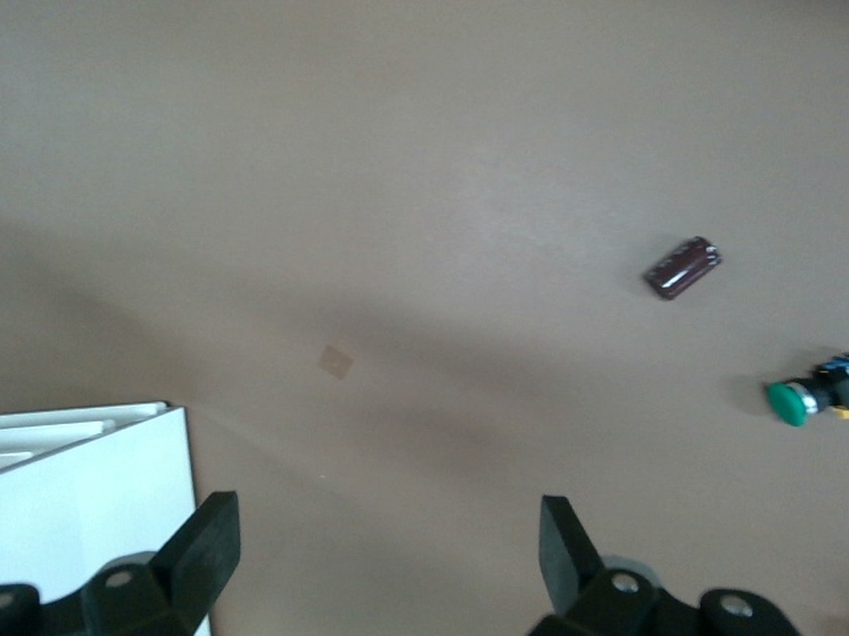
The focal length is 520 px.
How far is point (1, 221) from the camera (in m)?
0.53
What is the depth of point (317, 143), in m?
0.48
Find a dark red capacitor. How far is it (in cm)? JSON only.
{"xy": [697, 257], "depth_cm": 41.3}
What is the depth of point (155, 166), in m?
0.50
